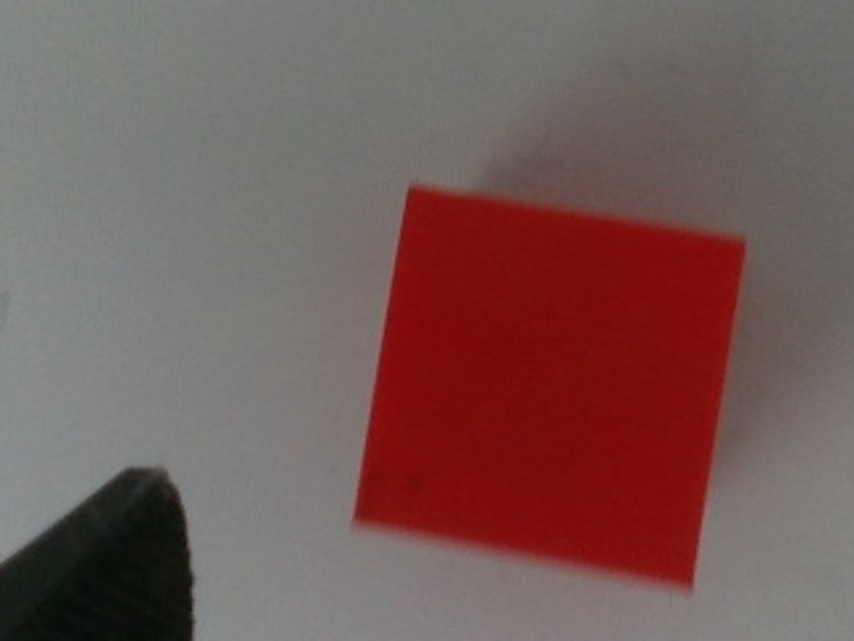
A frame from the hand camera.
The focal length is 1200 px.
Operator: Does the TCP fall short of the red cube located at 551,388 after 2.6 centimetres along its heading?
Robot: yep
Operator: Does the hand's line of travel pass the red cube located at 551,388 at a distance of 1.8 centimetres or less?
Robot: yep
